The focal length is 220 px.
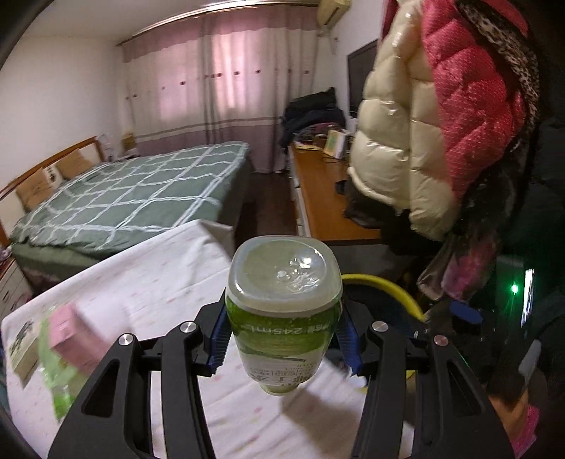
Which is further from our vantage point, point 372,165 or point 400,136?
point 372,165

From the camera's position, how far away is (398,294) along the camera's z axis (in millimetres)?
359

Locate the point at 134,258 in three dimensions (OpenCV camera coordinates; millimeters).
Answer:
(-281, 51, 349)

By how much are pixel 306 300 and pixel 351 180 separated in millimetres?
754

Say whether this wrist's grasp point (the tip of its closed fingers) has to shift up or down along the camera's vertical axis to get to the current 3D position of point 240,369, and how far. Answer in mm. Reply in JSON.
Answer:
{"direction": "down", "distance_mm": 127}

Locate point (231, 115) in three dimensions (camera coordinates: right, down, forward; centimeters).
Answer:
(-66.4, -159.0, 260.0)

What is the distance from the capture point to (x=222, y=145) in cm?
201.1

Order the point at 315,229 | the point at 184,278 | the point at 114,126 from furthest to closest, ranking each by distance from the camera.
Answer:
the point at 114,126
the point at 315,229
the point at 184,278

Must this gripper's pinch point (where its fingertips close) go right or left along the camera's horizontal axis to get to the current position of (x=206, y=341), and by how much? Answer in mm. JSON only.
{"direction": "left", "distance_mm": 28}

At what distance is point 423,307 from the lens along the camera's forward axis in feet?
1.770

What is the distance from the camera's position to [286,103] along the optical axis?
8.344ft

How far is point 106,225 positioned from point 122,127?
282.2 centimetres

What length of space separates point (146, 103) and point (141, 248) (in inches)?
128.06

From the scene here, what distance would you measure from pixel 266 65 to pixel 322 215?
2522 mm

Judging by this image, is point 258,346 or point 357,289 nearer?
point 258,346

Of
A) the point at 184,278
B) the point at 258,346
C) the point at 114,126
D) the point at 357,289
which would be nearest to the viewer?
the point at 258,346

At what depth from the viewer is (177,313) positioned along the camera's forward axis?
0.279 metres

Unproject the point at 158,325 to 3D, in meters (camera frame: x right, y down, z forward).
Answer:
(-0.177, 0.135, 0.258)

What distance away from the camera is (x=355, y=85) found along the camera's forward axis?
1.304m

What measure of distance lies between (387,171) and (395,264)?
1.701 feet

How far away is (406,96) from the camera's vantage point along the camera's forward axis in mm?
293

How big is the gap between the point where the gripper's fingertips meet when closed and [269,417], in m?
0.165

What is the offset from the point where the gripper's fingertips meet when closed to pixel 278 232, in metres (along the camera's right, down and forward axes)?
(-0.016, -0.038, 1.766)

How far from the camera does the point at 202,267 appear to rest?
356 millimetres

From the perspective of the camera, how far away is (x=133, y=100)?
226.8cm

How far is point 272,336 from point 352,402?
0.190 meters
